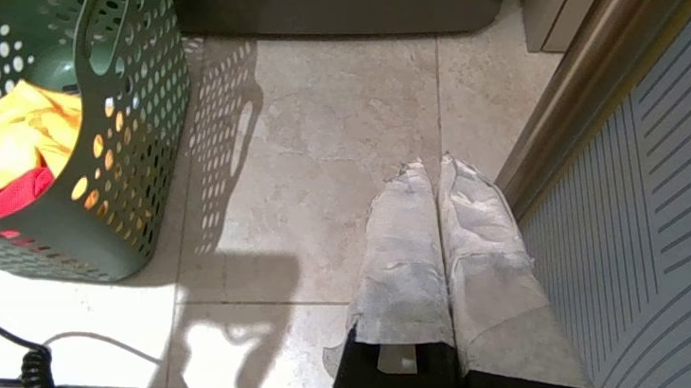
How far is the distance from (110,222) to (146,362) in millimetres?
197

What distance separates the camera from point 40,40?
804 mm

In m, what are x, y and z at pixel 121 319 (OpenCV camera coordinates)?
(-0.256, 0.146, 0.723)

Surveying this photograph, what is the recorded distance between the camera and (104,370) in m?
0.702

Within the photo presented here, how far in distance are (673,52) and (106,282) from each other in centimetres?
64.0

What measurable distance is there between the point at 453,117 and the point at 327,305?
0.972 feet

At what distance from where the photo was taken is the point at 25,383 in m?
0.456

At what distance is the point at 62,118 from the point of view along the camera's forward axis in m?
0.600

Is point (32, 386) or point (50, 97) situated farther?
point (50, 97)

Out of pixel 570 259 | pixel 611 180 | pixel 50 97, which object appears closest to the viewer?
pixel 611 180

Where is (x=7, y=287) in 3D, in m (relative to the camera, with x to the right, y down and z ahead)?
(-0.394, 0.110, 0.741)

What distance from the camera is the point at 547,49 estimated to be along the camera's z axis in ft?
2.684

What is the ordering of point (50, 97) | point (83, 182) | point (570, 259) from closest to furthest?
1. point (570, 259)
2. point (83, 182)
3. point (50, 97)

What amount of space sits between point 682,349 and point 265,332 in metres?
0.503

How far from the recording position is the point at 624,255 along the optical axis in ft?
1.184

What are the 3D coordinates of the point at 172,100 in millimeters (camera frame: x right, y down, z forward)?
(-198, -108, 731)

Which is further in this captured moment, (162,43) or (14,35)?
(14,35)

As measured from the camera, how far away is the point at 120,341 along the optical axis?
71.4 centimetres

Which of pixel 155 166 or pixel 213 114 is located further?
pixel 213 114

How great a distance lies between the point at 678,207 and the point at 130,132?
0.494 meters

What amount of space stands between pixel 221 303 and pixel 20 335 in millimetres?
230

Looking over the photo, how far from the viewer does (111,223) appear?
0.595 meters

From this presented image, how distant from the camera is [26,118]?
60.1cm
